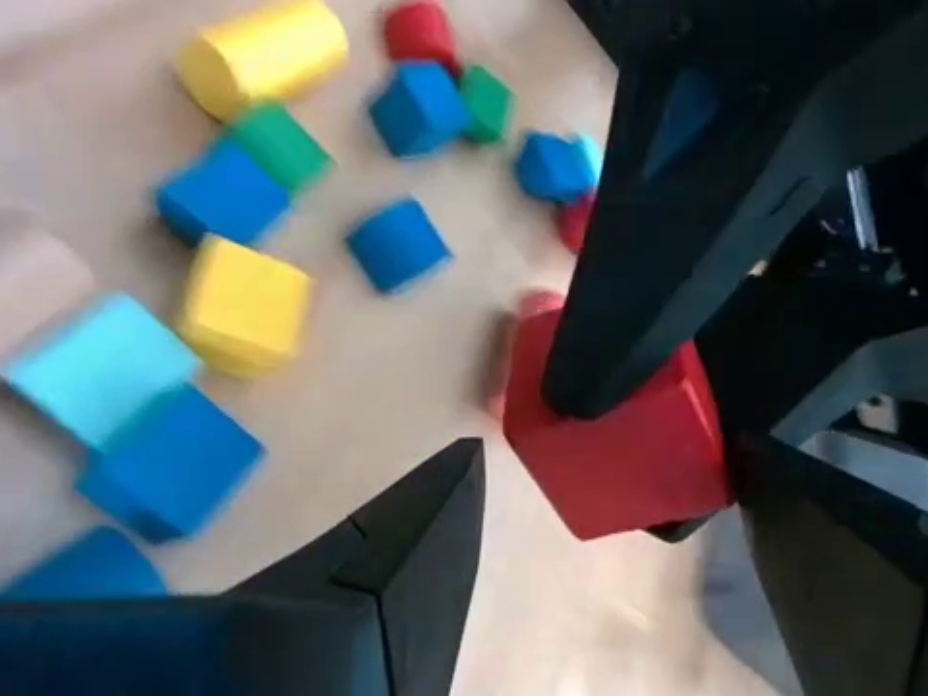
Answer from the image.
Question: Determine the axial distance between the fingertips and the yellow cylinder. Use meters. Number only.
Answer: 0.144

Question: Up or down, and how much, to bring the fingers in line with the yellow cube @ <248, 298> in the wrist camera picture? Use meters. Number only. Positive means down.
Answer: -0.005

Question: lateral offset of the yellow cylinder from the end effector's fingertips. Use meters. Number only. Use signs: + is right.
Answer: -0.112

Question: Advance the TCP 0.11m along its approach direction: would it remain short of the red cube @ <418, 39>? Answer yes or no.
Answer: Yes.

Question: In end-effector terms, how much left/right and up/down until the tool tip points at the red cube @ <418, 39>? Use meters. Number only. Count right and down as positive.
Answer: [-0.071, -0.091]

Question: Quick one: in the hand's frame, is the yellow cylinder up or down from the tool line, and how far? Use meters. Number only. Use signs: + is down.
Answer: -0.075

Question: Forward gap along the gripper's pointing direction between gripper tips and the yellow cube @ <248, 298>? Use meters. Number only.
Answer: 0.085

